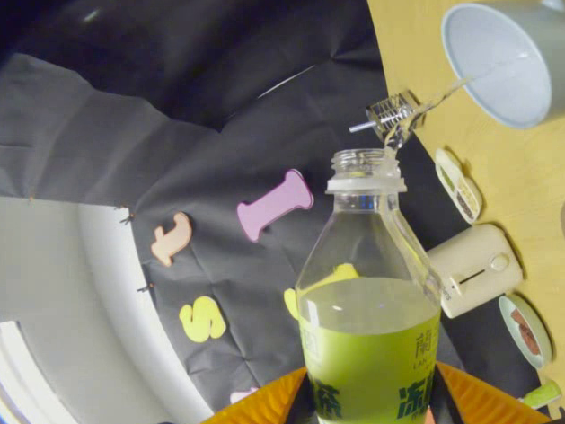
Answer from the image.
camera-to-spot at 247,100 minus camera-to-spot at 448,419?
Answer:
About 952 millimeters.
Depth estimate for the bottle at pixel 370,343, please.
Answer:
Roughly 85 millimeters from the viewpoint.
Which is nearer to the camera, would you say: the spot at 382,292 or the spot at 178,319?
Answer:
The spot at 382,292 sits closer.
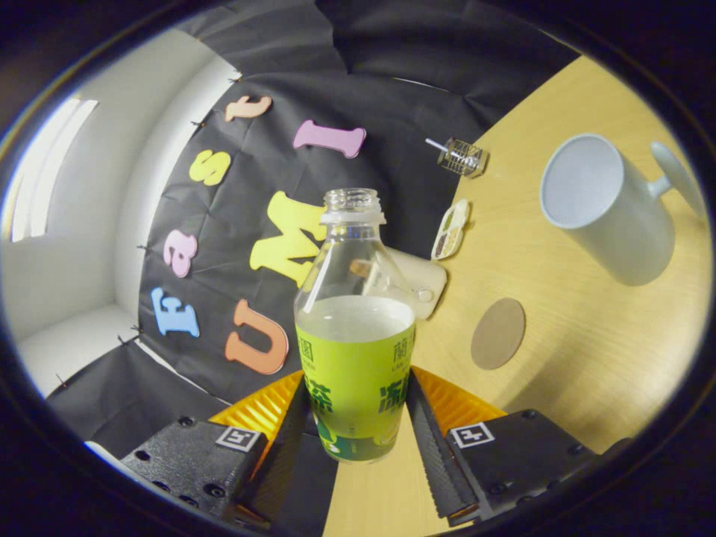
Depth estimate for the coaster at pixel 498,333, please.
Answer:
Roughly 263 millimeters from the viewpoint.
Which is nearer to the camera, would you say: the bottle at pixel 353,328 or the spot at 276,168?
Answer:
The bottle at pixel 353,328 sits closer.
